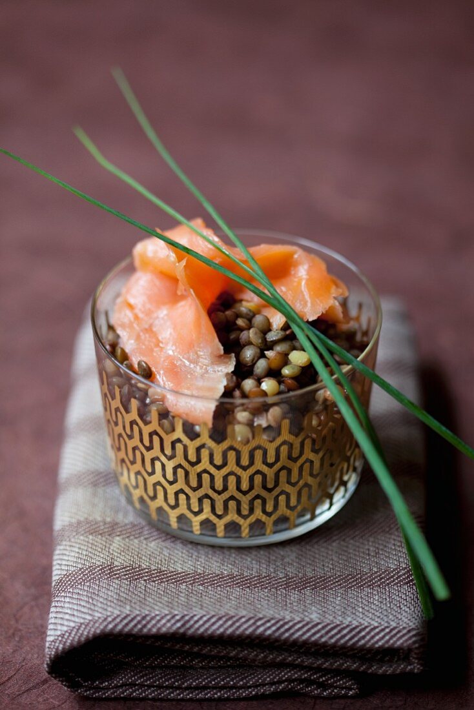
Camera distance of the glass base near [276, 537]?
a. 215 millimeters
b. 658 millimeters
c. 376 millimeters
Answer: c.
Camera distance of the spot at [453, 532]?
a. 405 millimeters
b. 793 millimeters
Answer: a.
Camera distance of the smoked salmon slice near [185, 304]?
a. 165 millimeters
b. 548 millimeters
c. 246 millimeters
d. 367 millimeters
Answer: d.
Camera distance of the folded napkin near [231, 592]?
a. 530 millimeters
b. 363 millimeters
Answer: b.
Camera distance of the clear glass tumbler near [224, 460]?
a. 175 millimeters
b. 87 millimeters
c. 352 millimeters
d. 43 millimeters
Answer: c.
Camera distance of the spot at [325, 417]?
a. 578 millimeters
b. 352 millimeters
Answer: b.
